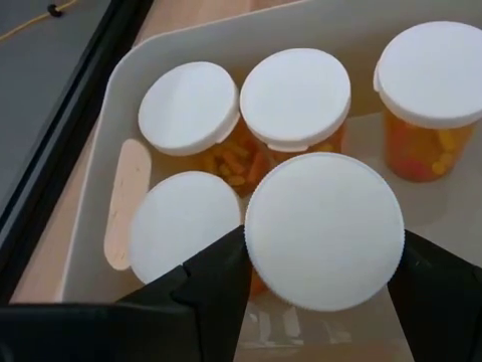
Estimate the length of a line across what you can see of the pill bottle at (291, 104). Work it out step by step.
Physical size ≈ 4.4 cm
Edges: (242, 112), (349, 95)
Apparent size = √((349 - 242)² + (112 - 95)²) = 108 px
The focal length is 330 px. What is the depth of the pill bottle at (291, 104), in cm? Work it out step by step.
Depth = focal length · physical size / apparent size = 330 · 4.4 / 108 = 13.4 cm
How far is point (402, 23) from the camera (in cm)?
13.7
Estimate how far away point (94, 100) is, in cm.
24.1
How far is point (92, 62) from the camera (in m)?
0.245
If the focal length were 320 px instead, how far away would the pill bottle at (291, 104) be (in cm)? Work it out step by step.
Depth = focal length · physical size / apparent size = 320 · 4.4 / 108 = 13.0 cm
